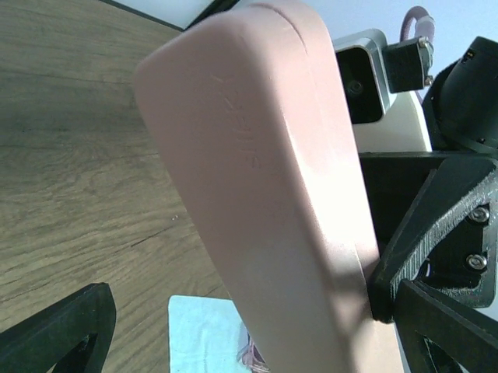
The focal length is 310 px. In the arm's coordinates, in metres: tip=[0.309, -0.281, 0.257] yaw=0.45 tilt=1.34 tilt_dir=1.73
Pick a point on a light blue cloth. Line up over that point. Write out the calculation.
Light blue cloth: pixel (208, 333)
Spot straight below the gripper: (254, 300)
Error right in the picture ≈ 0.206 m (as if seen from straight overhead; perspective puts the point's pixel left of the landing spot)
Error up in the picture ≈ 0.095 m (as if seen from straight overhead; perspective puts the point's pixel below the landing spot)
Picture right, in the arm's axes = (cos(yaw), sin(yaw)) = (cos(0.45), sin(0.45)) = (0.900, 0.435)
Picture up, in the arm's axes = (-sin(yaw), cos(yaw)) = (-0.435, 0.900)
Move = error right · picture right + error up · picture up = 0.206 · (0.900, 0.435) + 0.095 · (-0.435, 0.900) = (0.144, 0.175) m
Goal = tip + move = (0.309, -0.281) + (0.144, 0.175) = (0.453, -0.106) m
Length of the move = √(0.144² + 0.175²) = 0.227 m
Lined up before moving (within 0.02 m)? 0.227 ≥ 0.02, so no
